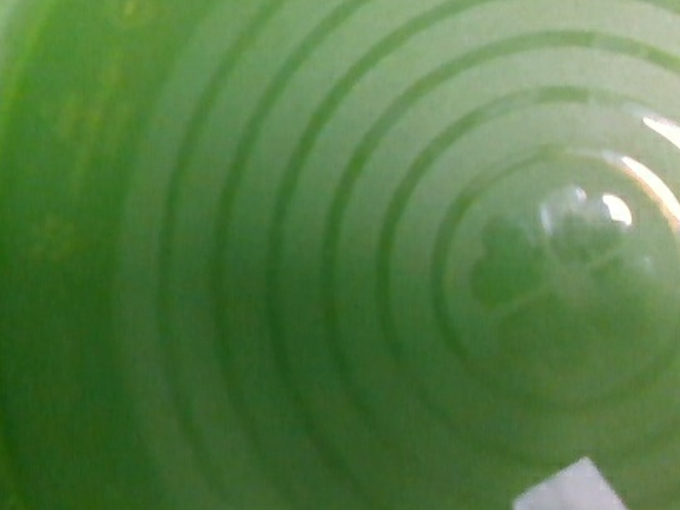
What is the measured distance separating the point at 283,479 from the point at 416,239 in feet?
0.118

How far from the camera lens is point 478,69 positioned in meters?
0.133

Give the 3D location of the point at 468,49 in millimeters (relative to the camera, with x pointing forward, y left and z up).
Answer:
(133, -17, 27)

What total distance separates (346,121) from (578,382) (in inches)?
1.79

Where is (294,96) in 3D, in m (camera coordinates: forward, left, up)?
(0.132, 0.006, 0.021)

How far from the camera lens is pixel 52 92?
0.429 ft

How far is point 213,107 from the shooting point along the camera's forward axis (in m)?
0.132

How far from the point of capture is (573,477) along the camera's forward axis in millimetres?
134

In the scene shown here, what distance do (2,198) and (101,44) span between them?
0.024 meters

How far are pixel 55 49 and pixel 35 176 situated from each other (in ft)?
0.055

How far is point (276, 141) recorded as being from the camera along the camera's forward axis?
5.21 inches

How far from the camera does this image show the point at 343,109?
0.132 metres

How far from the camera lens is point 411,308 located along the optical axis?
5.25 inches

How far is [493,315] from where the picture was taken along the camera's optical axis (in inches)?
5.27

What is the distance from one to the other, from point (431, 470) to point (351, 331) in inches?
0.82

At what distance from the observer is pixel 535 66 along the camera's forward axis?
0.436 feet

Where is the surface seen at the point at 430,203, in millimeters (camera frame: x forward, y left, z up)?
(133, -12, 7)
